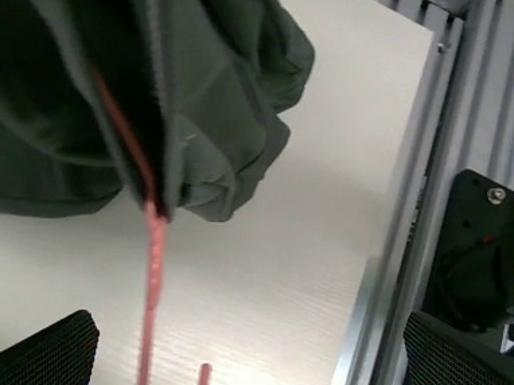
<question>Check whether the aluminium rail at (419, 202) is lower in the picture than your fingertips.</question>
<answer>No</answer>
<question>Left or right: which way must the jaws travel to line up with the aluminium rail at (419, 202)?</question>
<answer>Right</answer>
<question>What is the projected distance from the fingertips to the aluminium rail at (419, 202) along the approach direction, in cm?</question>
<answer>~24.0cm</answer>
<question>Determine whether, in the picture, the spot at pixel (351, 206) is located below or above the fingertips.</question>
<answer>Above</answer>
